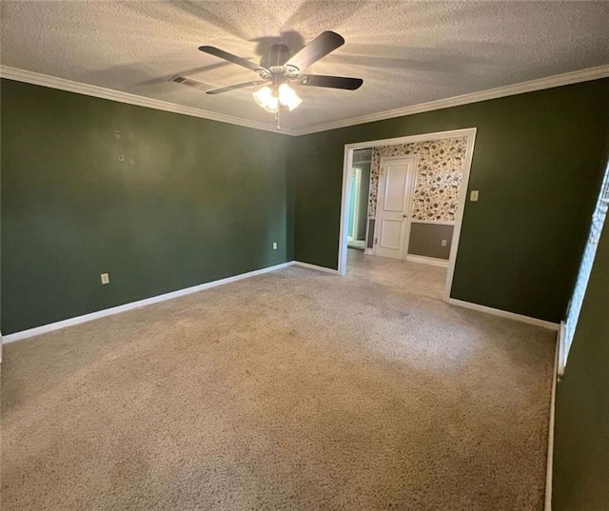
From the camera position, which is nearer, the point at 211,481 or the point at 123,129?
the point at 211,481

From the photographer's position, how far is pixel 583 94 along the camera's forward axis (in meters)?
2.38

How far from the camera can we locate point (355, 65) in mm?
2148

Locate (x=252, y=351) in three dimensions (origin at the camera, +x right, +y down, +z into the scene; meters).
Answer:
(-0.46, 0.84, 2.37)

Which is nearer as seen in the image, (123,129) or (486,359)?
(486,359)

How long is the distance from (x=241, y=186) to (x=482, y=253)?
10.9ft

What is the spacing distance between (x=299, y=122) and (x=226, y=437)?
3.96 metres

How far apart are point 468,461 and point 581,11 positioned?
250cm

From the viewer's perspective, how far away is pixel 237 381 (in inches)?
78.7

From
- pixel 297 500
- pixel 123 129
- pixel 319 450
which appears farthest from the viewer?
pixel 123 129

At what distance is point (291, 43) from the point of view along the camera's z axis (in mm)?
1834

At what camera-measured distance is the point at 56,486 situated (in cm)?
128

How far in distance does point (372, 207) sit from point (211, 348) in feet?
16.1

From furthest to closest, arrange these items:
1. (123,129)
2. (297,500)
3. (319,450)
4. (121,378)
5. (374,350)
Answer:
(123,129), (374,350), (121,378), (319,450), (297,500)

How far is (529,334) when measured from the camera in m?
2.68

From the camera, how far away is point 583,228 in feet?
8.25

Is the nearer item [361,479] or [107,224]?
[361,479]

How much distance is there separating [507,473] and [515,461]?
107mm

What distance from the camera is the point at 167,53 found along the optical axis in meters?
2.00

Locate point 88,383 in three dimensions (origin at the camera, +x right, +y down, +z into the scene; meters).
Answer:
(-1.57, 0.93, 1.96)

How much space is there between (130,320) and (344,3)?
10.8 feet

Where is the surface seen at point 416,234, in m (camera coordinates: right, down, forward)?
(2.32, -0.43, 5.60)

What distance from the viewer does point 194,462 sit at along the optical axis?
1403 millimetres
